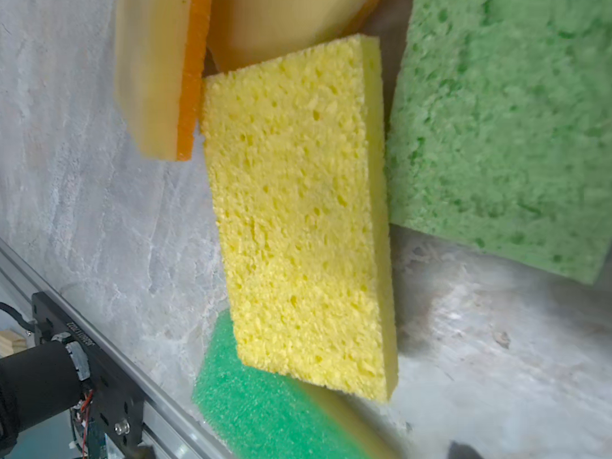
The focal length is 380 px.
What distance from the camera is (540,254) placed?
113 mm

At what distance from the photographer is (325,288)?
0.484ft

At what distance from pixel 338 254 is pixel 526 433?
0.308ft

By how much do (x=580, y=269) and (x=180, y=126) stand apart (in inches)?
5.64

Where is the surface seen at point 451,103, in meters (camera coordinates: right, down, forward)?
(0.046, -0.037, 0.123)

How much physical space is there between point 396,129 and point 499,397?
10.2 centimetres

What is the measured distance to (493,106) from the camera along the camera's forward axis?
11.5 cm

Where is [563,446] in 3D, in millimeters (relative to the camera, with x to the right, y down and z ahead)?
(91, 72, 132)

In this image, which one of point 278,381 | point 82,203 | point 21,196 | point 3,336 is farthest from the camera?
point 3,336

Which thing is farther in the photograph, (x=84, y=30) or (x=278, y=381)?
(x=84, y=30)

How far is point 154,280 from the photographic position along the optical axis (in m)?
0.273

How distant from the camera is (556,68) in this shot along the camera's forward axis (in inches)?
4.13

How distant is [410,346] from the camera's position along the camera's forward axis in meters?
0.163

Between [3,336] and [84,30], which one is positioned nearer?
[84,30]

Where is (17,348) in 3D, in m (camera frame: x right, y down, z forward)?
(-0.354, 0.138, 0.455)

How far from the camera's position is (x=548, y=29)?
105mm

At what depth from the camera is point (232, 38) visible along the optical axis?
166 millimetres

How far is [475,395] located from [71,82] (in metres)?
0.338

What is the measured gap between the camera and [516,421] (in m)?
0.140

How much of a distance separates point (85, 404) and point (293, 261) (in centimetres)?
30.8

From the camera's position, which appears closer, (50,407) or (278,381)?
(278,381)

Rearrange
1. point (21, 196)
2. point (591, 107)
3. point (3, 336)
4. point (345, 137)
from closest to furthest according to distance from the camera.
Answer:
1. point (591, 107)
2. point (345, 137)
3. point (21, 196)
4. point (3, 336)

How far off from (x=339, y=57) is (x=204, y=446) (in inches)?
10.22
